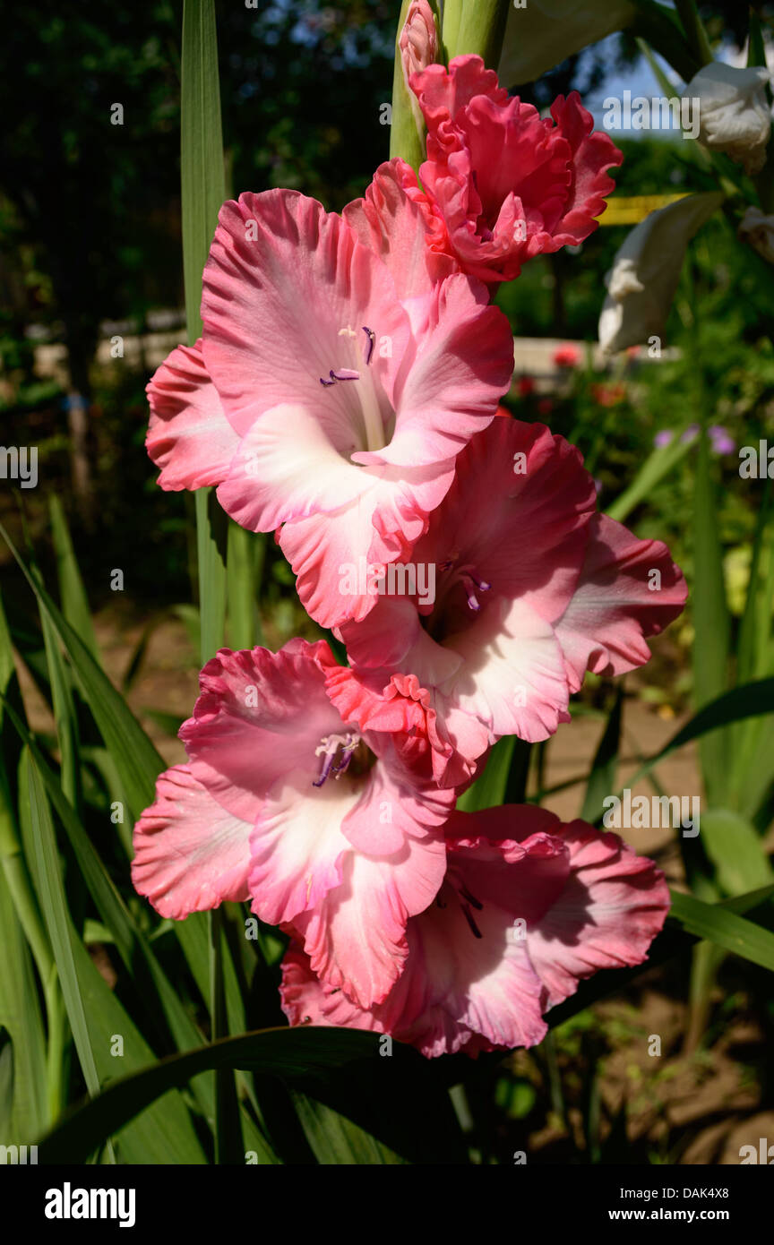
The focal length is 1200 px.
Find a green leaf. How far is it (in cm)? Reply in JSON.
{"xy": [307, 1067], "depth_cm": 33.0}
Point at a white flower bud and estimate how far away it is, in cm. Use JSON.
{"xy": [649, 271], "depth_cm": 38.6}
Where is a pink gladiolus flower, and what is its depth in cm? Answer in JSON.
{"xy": [330, 377], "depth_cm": 32.9}
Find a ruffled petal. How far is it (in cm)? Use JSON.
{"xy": [619, 602], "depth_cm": 33.5}
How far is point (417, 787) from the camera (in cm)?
31.3
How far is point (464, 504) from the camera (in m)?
0.322
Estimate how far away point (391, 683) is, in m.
0.307
